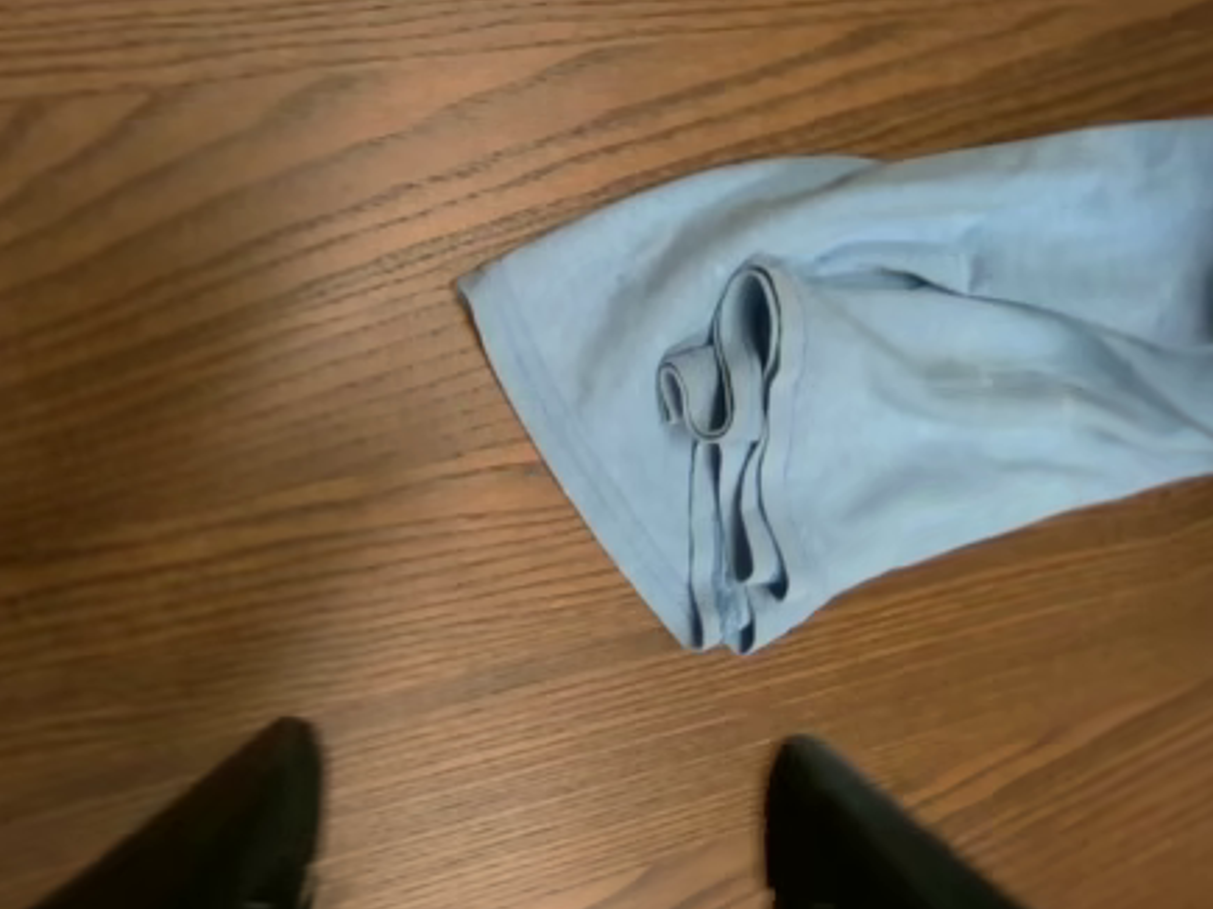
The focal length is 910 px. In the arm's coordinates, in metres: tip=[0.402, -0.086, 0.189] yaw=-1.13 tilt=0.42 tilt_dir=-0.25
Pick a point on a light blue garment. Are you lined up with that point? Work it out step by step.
Light blue garment: at (846, 358)
Where the gripper would land: (373, 473)
Error right in the picture: about 0.164 m
Error up in the picture: about 0.036 m
Picture right, in the arm's axes = (cos(yaw), sin(yaw)) = (cos(-1.13), sin(-1.13)) = (0.427, -0.904)
Picture up, in the arm's axes = (-sin(yaw), cos(yaw)) = (0.904, 0.427)
Move = error right * picture right + error up * picture up = 0.164 * (0.427, -0.904) + 0.036 * (0.904, 0.427) = (0.103, -0.133) m
New position = tip + move = (0.402, -0.086) + (0.103, -0.133) = (0.505, -0.219) m
Distance to move = sqrt(0.103^2 + (-0.133)^2) = 0.168 m
Lined up (within 0.02 m)? 0.168 >= 0.02, so no
